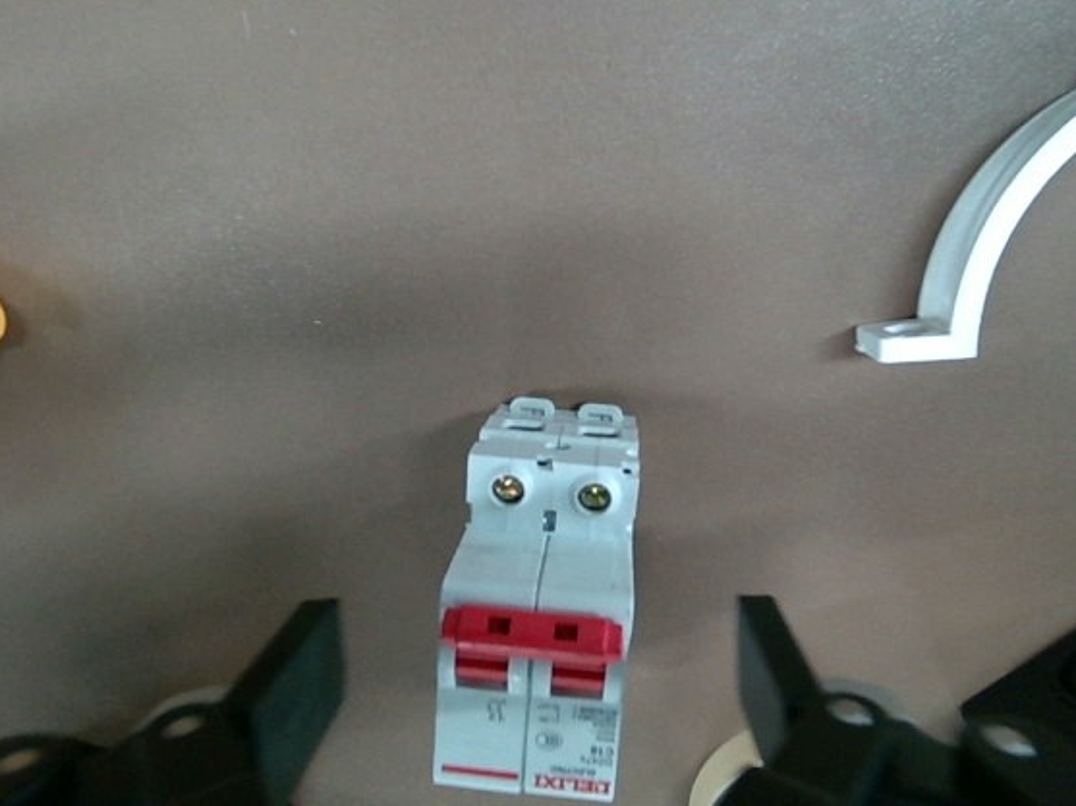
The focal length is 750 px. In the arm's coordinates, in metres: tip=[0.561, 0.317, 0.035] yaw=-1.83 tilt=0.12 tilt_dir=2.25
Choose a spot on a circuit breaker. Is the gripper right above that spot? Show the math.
Circuit breaker: at (538, 592)
Where the gripper would land: (538, 617)
Offset right in the picture ≈ 0.003 m
Offset up in the picture ≈ 0.020 m
Picture right, in the arm's axes = (cos(yaw), sin(yaw)) = (cos(-1.83), sin(-1.83)) = (-0.256, -0.967)
Picture up, in the arm's axes = (-sin(yaw), cos(yaw)) = (0.967, -0.256)
Move = offset right × picture right + offset up × picture up = 0.003 × (-0.256, -0.967) + 0.020 × (0.967, -0.256) = (0.019, -0.008) m
Goal = tip + move = (0.561, 0.317) + (0.019, -0.008) = (0.580, 0.309) m
Distance to move = √(0.019² + (-0.008)²) = 0.021 m
Lined up (within 0.02 m)? 0.021 ≥ 0.02, so no
